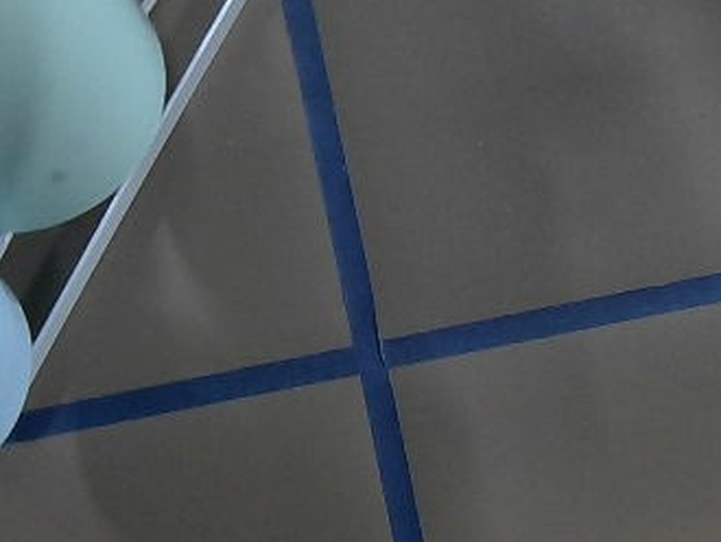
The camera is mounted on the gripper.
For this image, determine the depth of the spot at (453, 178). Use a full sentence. The spot at (453, 178) appears at a camera distance of 328 millimeters.
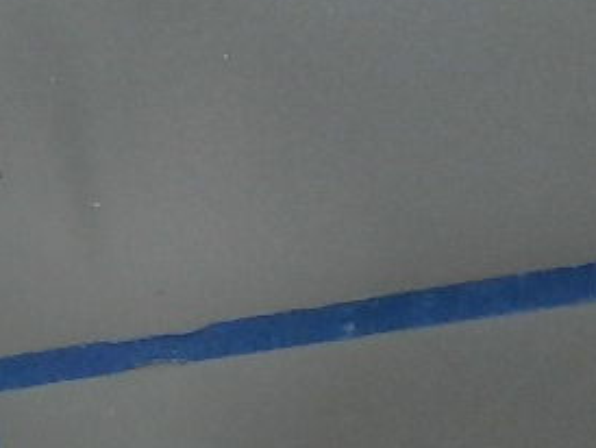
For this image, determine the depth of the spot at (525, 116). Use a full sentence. The spot at (525, 116) appears at a camera distance of 263 millimeters.
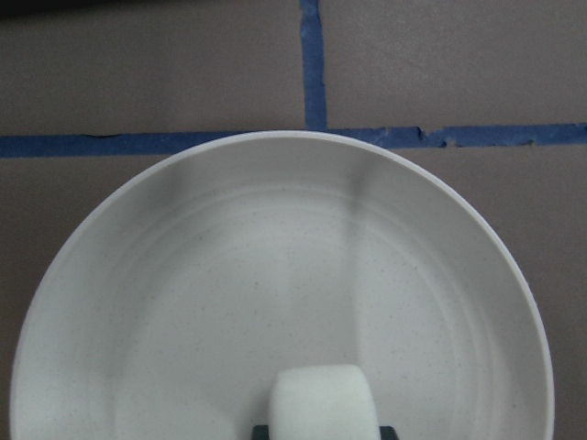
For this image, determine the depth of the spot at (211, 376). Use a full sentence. The spot at (211, 376) appears at a camera distance of 179 millimeters.
